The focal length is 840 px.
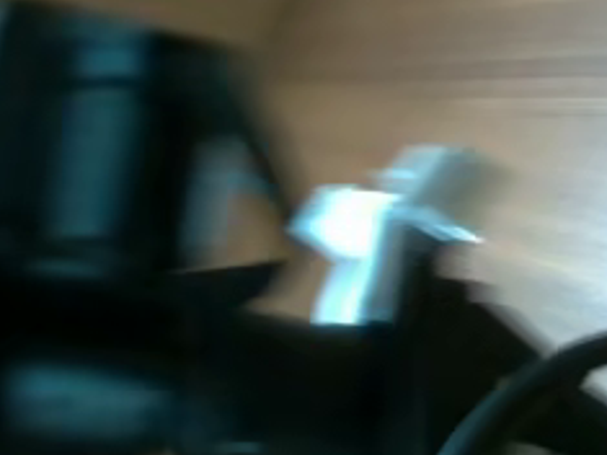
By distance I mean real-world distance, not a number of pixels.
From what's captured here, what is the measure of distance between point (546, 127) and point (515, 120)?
3.0 cm

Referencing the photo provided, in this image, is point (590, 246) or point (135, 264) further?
point (590, 246)

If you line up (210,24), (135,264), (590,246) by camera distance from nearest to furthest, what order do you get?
(135,264)
(590,246)
(210,24)

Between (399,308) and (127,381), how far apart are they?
0.245 feet

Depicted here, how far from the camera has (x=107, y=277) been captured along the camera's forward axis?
21.2cm

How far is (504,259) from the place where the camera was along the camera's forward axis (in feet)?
1.693

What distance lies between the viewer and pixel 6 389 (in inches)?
8.08

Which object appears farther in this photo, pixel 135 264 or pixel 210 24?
pixel 210 24

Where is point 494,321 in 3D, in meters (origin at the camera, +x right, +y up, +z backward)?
(0.055, -0.027, -0.236)

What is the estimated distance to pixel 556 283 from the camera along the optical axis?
1.570 ft

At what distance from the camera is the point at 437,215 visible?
0.276 m

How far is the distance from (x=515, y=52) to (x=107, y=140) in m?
0.431

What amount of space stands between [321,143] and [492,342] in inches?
19.82

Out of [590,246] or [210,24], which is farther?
[210,24]

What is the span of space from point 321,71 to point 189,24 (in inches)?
5.90

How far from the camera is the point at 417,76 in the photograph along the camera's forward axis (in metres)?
0.654

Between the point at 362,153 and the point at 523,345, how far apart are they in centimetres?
44.5

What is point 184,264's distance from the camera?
0.724 ft

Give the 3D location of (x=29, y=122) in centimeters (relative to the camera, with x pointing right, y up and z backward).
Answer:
(-6.3, 2.4, -20.4)

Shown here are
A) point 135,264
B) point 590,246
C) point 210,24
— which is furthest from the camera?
point 210,24

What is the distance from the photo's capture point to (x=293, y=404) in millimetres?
217

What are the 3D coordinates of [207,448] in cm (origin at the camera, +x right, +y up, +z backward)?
(-2.4, -5.6, -21.1)

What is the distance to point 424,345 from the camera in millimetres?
217
